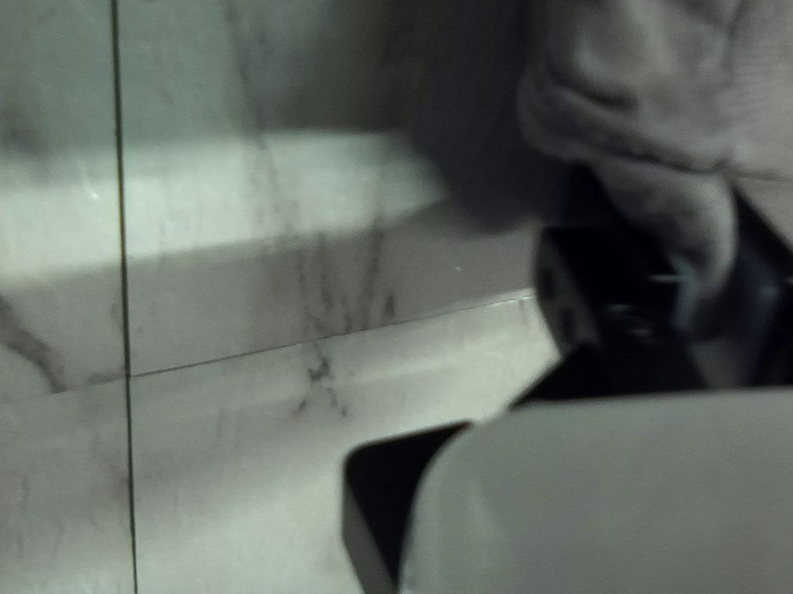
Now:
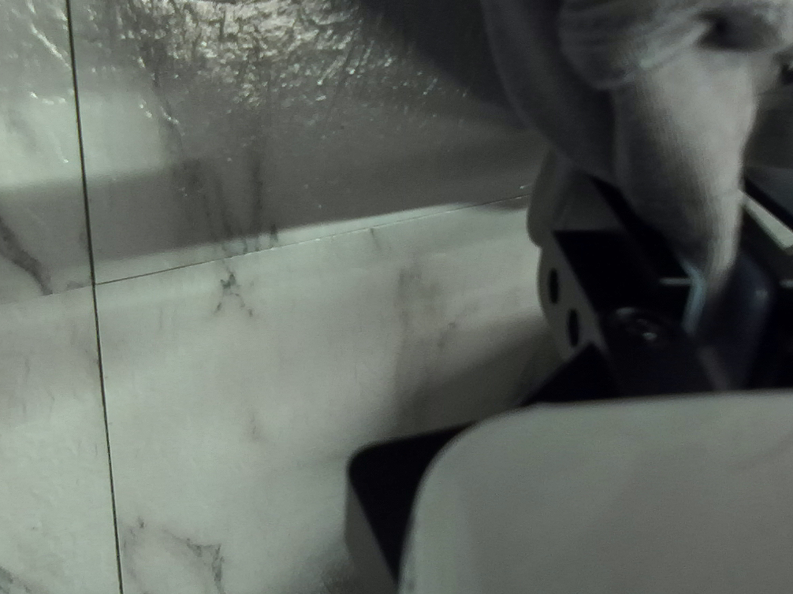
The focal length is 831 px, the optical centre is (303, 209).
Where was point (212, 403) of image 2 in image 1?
[279, 527]
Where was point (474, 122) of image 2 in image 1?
hidden
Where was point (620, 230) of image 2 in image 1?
on the gripper
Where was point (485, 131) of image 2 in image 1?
hidden
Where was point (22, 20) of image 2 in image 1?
out of view
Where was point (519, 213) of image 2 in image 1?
hidden
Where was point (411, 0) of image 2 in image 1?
out of view
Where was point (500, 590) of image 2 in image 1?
on the gripper
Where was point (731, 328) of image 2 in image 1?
on the gripper
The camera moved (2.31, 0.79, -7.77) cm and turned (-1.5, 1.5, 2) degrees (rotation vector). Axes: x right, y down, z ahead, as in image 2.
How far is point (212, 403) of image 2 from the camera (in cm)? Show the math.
Match in image 1: (279, 527)
Lens distortion: small
With the camera's turn undone = (279, 527) rotated by (1.5, -1.5, -2) degrees = (268, 504)
Shift in y = 504 - 403 = 101 px
Pixels from centre = 504 - 209 = 295 px
Depth = (focal length * move down - pixels from centre * move ahead) / shift = (831 * 0.79 - 295 * (-7.77)) / 101 = (656.49 - (-2292.15)) / 101 = 2948.64 / 101 = 29.2 cm
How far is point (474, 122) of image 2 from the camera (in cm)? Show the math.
Match in image 1: hidden, so can't triangulate
Estimated depth ≈ 25.6 cm
